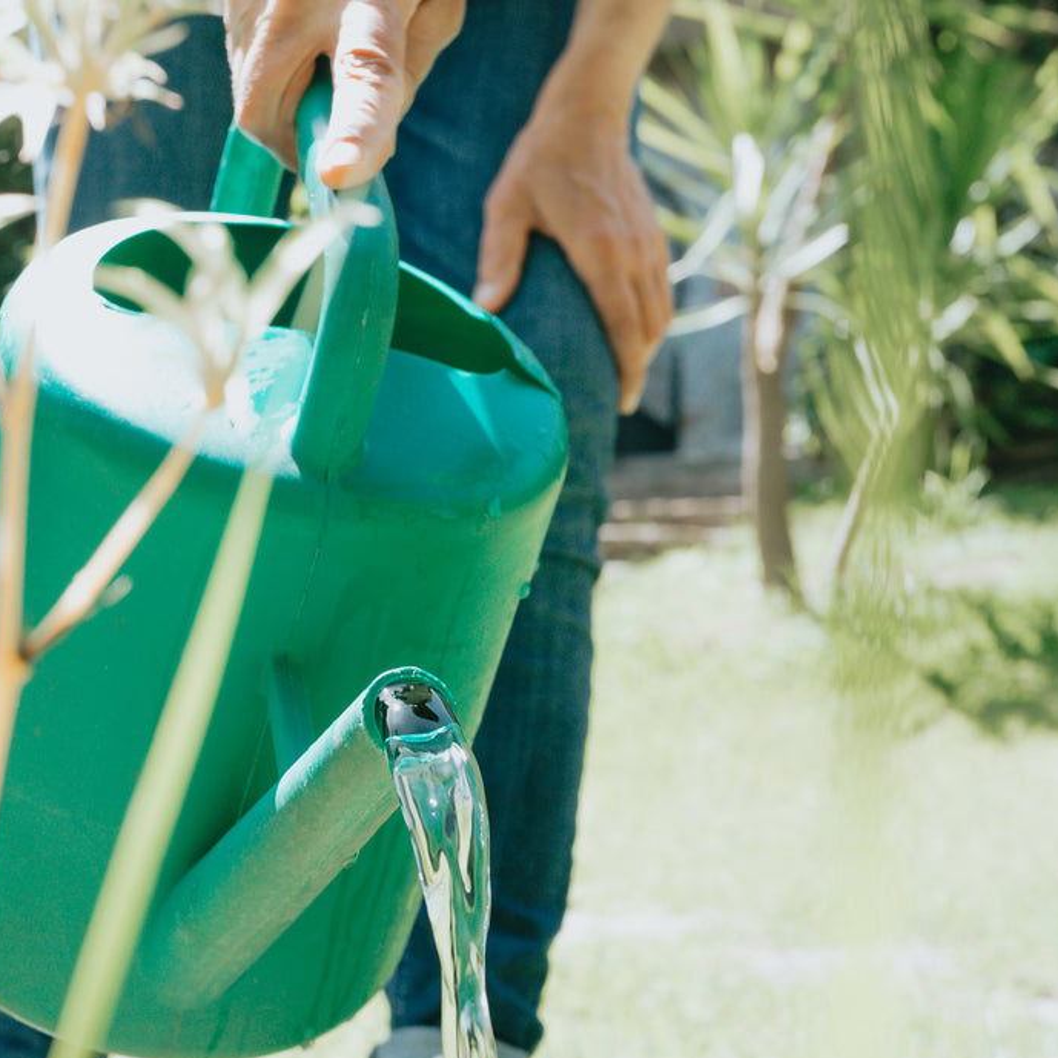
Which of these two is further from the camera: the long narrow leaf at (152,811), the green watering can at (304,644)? The green watering can is the more distant one.
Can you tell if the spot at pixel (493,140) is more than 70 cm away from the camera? yes
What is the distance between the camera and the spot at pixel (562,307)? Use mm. Maybe 1554 mm.
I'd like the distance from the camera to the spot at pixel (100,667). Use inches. Somewhere near 44.6 in.
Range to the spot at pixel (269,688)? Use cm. 110.4 cm or so.
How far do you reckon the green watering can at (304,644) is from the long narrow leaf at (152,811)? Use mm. About 458 mm.
